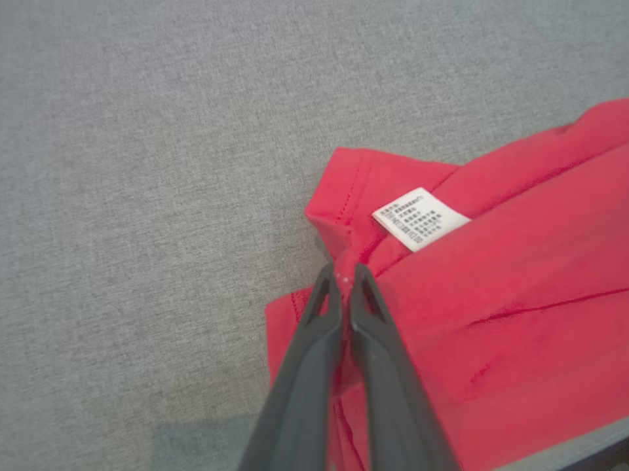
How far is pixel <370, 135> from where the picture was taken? ~17 centimeters
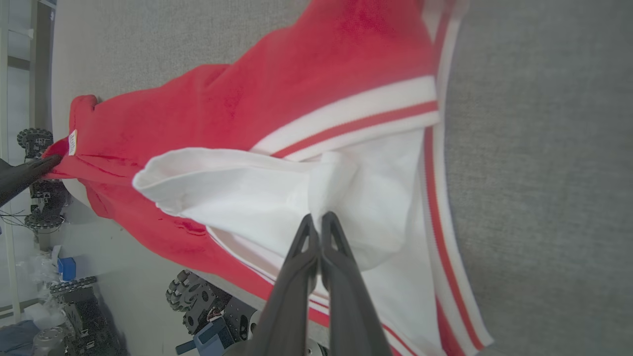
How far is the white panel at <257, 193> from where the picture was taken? ~12 centimeters
